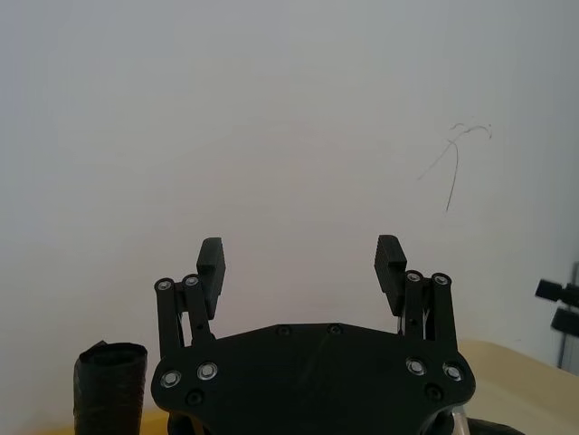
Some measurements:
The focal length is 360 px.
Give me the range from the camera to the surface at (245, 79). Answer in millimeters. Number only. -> 369
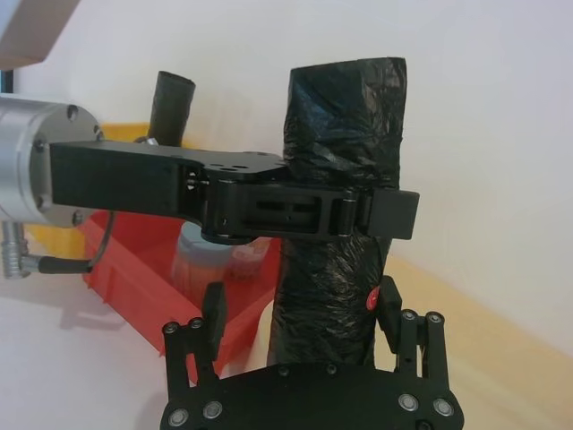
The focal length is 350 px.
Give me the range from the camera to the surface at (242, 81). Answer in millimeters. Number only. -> 479
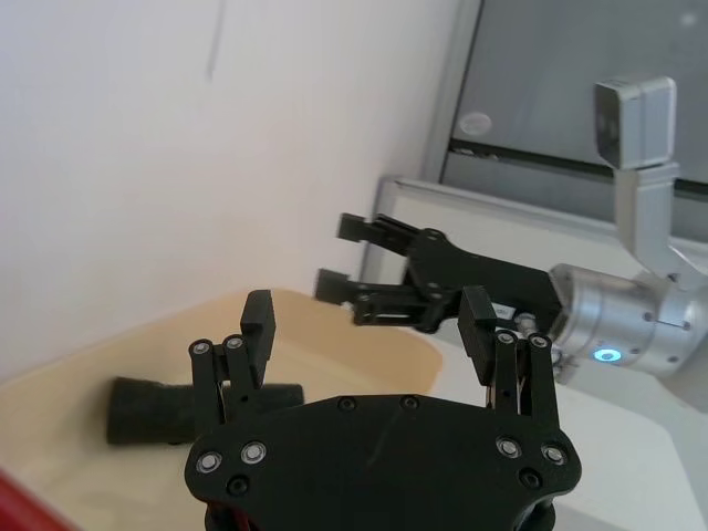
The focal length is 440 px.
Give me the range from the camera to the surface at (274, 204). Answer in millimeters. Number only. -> 557
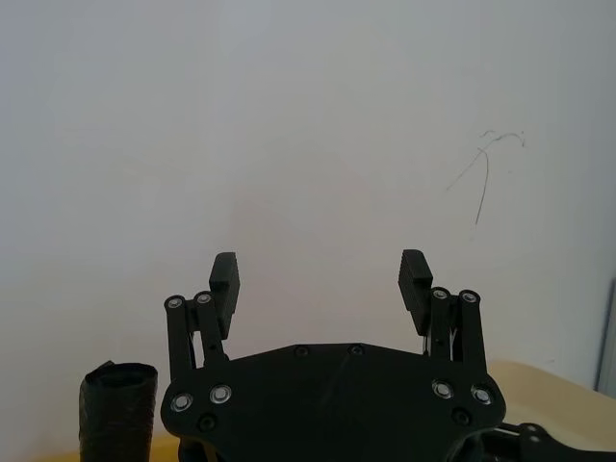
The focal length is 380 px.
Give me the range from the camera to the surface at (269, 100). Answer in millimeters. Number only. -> 377
